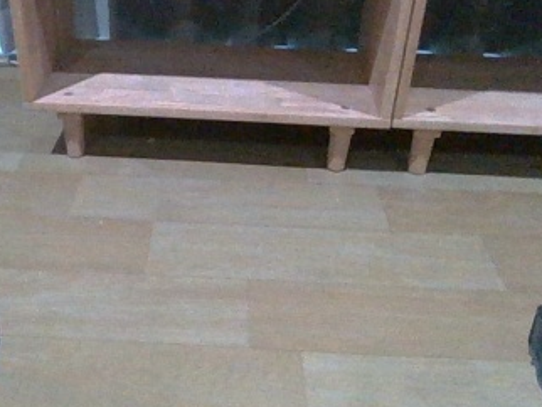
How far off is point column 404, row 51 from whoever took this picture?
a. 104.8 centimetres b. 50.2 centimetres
a.
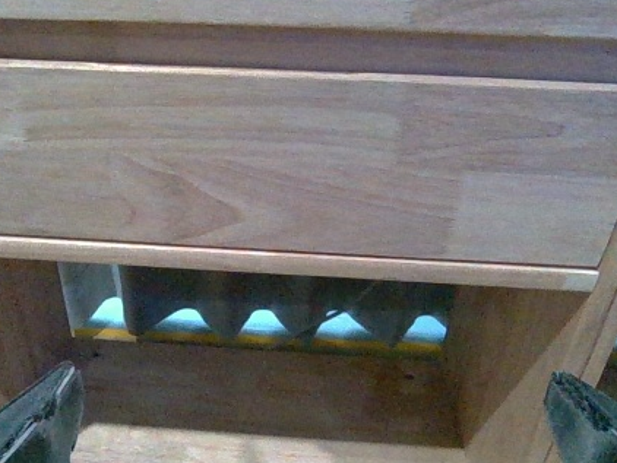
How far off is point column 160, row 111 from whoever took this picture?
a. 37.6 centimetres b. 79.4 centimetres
a.
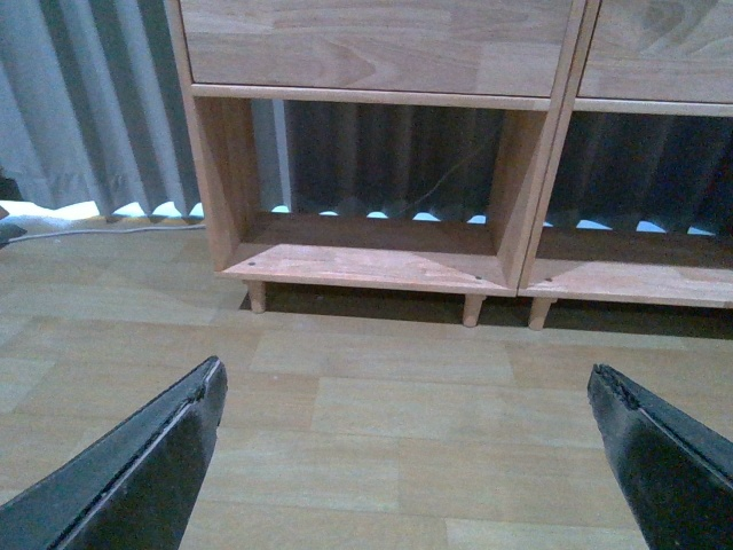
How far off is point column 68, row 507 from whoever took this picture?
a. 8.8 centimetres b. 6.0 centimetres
b.
